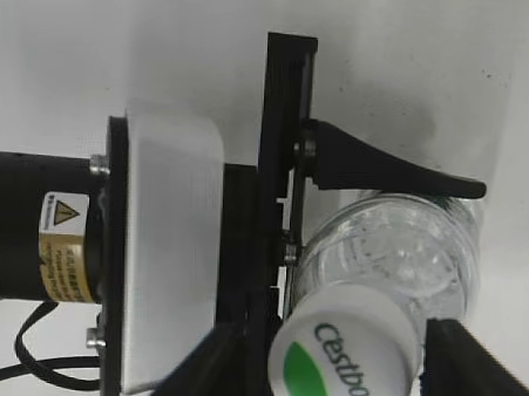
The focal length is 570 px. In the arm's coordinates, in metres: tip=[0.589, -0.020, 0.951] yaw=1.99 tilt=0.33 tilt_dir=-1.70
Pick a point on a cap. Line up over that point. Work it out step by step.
Cap: pixel (345, 376)
Where the gripper would land: (335, 363)
Gap right in the picture ≈ 0.003 m
Gap up in the picture ≈ 0.000 m
Picture right, in the arm's axes = (cos(yaw), sin(yaw)) = (cos(1.99), sin(1.99)) = (-0.407, 0.913)
Picture up, in the arm's axes = (-sin(yaw), cos(yaw)) = (-0.913, -0.407)
Move = gap right * picture right + gap up * picture up = 0.003 * (-0.407, 0.913) + 0.000 * (-0.913, -0.407) = (-0.001, 0.003) m
Goal = tip + move = (0.589, -0.020) + (-0.001, 0.003) = (0.588, -0.017) m
Length of the move = sqrt((-0.001)^2 + 0.003^2) = 0.003 m
Already lined up (within 0.02 m)? 0.003 < 0.02, so yes
